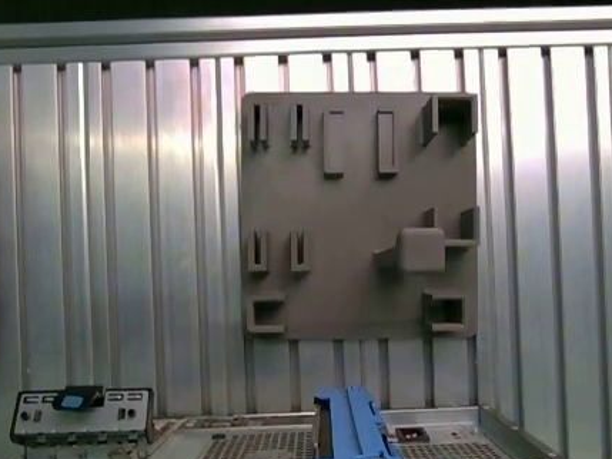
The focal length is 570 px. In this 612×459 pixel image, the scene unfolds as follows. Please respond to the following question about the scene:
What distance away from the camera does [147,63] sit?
1.713 feet

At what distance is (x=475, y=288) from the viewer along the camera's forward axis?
19.20 inches

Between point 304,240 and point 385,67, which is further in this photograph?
point 385,67

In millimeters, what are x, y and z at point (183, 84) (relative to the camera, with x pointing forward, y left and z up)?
(519, 109, 128)

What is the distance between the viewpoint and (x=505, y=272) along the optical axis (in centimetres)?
50.1

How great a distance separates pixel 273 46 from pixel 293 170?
115mm

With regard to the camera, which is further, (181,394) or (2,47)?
(2,47)

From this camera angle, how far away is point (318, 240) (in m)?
0.493

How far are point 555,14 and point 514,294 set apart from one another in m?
0.257

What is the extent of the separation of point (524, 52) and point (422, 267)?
10.91 inches

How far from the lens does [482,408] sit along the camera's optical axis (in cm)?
46.8

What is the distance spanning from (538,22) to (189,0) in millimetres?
1049

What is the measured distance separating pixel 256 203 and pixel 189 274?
87 mm

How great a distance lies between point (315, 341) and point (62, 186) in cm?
26.5

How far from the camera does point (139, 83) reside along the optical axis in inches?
20.46

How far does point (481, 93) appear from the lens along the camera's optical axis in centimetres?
51.7

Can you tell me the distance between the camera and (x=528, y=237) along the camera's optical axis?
1.652ft

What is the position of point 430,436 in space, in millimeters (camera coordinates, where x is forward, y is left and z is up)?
(426, -97, -162)

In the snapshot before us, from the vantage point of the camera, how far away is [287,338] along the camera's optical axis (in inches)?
19.20

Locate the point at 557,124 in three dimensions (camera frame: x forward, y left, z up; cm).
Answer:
(51.4, -22.9, 9.5)
